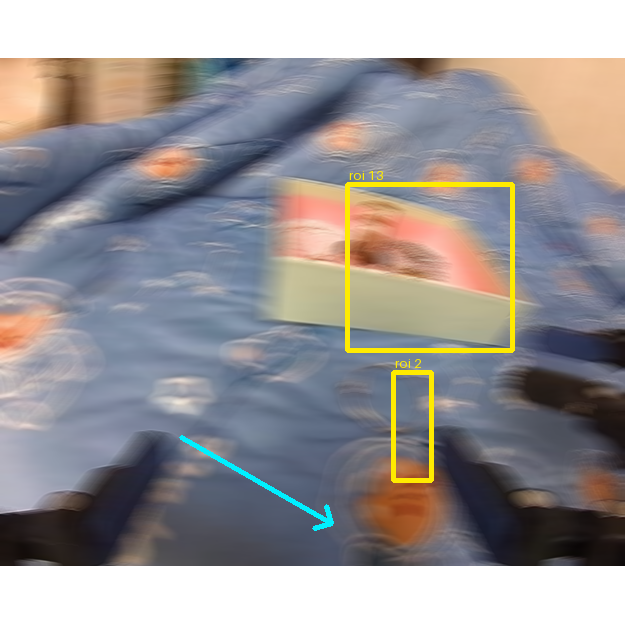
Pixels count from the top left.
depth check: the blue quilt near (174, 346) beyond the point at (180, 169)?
no
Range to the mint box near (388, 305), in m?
0.212
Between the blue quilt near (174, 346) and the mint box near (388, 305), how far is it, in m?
0.135
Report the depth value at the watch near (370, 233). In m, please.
0.254
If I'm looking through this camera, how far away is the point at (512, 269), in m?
0.392
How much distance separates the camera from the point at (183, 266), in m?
0.224
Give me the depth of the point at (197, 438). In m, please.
0.138
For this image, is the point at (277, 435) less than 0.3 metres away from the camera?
yes
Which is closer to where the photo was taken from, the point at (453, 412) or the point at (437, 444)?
point at (437, 444)
